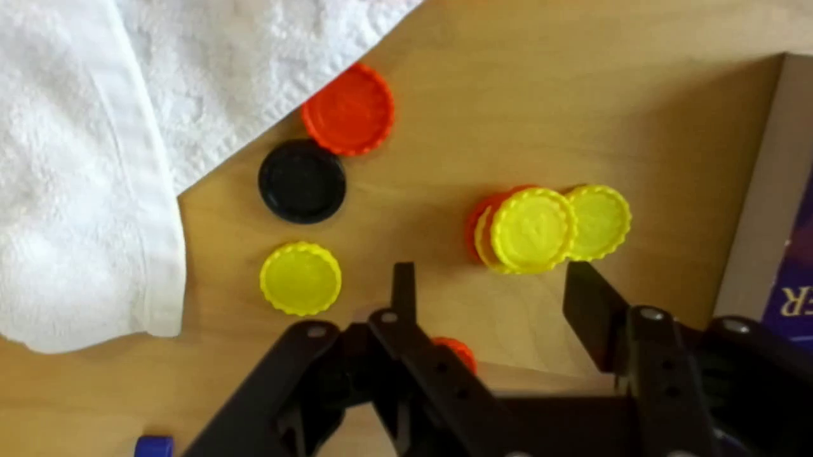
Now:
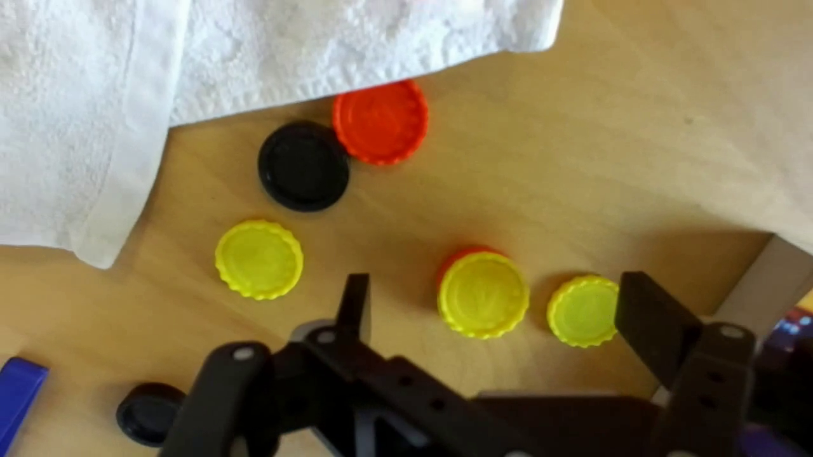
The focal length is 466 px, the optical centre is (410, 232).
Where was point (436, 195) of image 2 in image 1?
[430, 158]
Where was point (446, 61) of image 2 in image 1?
[379, 32]
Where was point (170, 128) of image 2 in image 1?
[178, 197]
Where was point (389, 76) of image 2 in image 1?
[335, 69]
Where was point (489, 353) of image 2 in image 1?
[544, 283]
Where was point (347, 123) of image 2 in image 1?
[321, 127]
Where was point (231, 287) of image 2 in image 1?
[287, 312]
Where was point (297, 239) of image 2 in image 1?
[325, 248]
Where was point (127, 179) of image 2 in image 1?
[163, 253]
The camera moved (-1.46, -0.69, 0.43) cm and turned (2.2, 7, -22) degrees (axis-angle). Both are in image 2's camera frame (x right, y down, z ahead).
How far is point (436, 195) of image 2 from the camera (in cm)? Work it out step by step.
Match in image 1: (430, 158)
Lens distortion: small
With the camera's turn undone = (430, 158) rotated by (-2.2, -7, 22) degrees = (397, 178)
Disparity in x = 397 - 436 = -39 px
Pixels from centre = 397 - 410 = -13 px
Depth = (focal length × move right - pixels from centre × move ahead) / disparity = (466 × (-1.46) - (-13) × 0.43) / (-39) = (-680.36 - (-5.59)) / (-39) = -674.77 / (-39) = 17.3 cm
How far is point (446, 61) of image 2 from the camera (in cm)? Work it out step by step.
Match in image 1: (379, 32)
Lens distortion: small
With the camera's turn undone = (379, 32) rotated by (-2.2, -7, 22) degrees = (397, 44)
Disparity in x = 397 - 446 = -49 px
Pixels from centre = 397 - 410 = -13 px
Depth = (focal length × move right - pixels from centre × move ahead) / disparity = (466 × (-1.46) - (-13) × 0.43) / (-49) = (-680.36 - (-5.59)) / (-49) = -674.77 / (-49) = 13.8 cm
